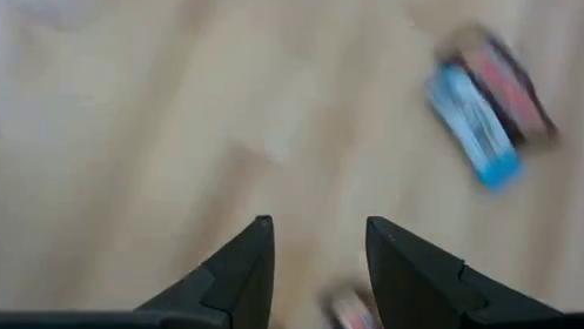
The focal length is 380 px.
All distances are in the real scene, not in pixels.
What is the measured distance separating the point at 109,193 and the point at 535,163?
0.309 metres

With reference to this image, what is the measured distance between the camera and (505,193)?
0.282 m

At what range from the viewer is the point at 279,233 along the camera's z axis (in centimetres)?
26.0

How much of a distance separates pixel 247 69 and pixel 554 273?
0.267 m

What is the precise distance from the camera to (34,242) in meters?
0.242

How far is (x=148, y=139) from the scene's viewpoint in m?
0.261

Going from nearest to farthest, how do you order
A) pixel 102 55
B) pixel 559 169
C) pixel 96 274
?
1. pixel 96 274
2. pixel 102 55
3. pixel 559 169

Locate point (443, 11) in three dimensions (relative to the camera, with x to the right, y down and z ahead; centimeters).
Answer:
(12.0, -12.2, 30.3)

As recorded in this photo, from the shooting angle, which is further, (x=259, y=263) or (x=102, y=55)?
(x=102, y=55)

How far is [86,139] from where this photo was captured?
256 mm

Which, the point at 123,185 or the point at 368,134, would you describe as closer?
the point at 123,185

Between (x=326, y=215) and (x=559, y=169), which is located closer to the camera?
(x=326, y=215)

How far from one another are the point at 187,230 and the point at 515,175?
23.4 cm

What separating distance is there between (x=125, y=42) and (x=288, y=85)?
121mm

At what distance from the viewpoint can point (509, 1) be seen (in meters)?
0.311

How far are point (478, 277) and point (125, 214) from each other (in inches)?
9.15

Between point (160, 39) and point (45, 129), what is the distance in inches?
3.96

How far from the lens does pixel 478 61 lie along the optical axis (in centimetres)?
27.7

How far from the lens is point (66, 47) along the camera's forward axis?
0.265 meters

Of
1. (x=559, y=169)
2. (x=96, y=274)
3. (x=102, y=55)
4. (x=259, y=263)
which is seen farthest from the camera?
(x=559, y=169)

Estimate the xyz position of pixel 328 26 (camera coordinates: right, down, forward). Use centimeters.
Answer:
(2.8, -10.5, 29.0)

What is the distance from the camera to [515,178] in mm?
285

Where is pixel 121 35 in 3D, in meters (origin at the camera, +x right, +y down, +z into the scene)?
(-0.123, -0.093, 0.271)
